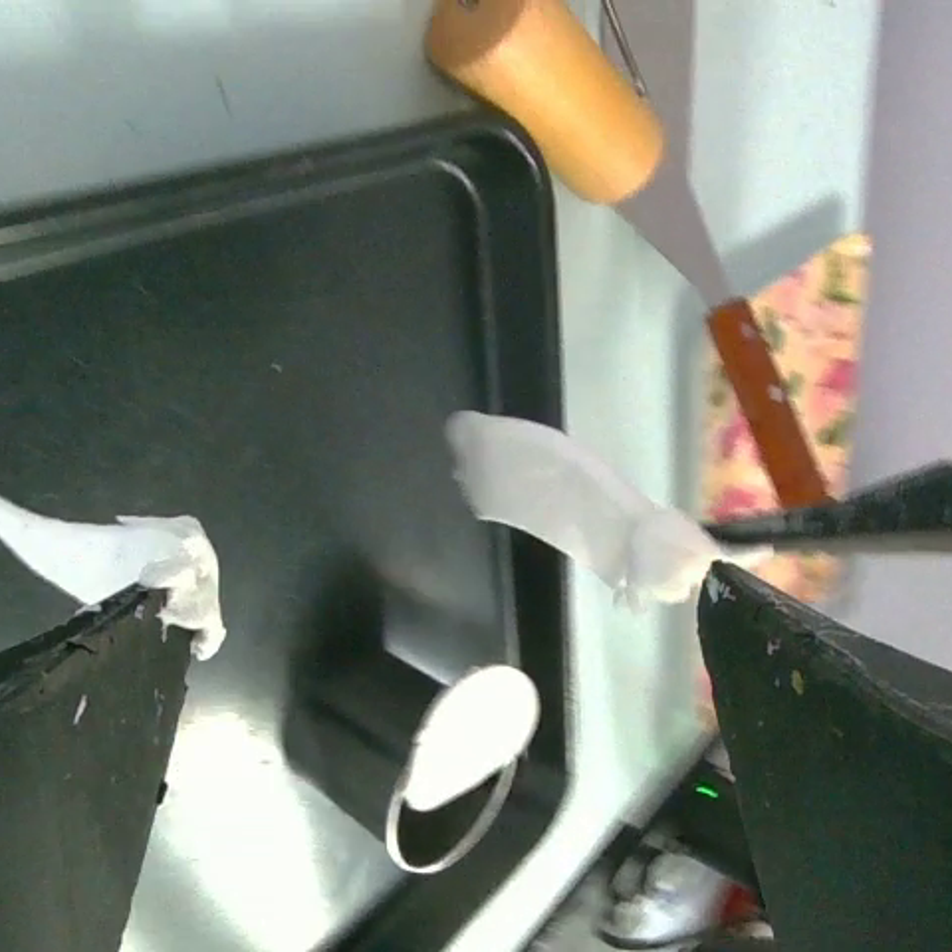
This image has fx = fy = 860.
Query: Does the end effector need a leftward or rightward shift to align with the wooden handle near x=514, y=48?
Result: Right, as far as I can tell.
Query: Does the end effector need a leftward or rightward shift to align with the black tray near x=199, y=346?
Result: Left, as far as I can tell.
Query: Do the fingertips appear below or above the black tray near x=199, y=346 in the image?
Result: In the image, the fingertips are below the black tray near x=199, y=346.
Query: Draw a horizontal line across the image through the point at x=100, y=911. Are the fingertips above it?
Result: Yes.
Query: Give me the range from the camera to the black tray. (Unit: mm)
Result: The depth is 249 mm.
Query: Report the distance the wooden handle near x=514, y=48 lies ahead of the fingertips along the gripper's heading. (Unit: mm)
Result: Looks like 188 mm.
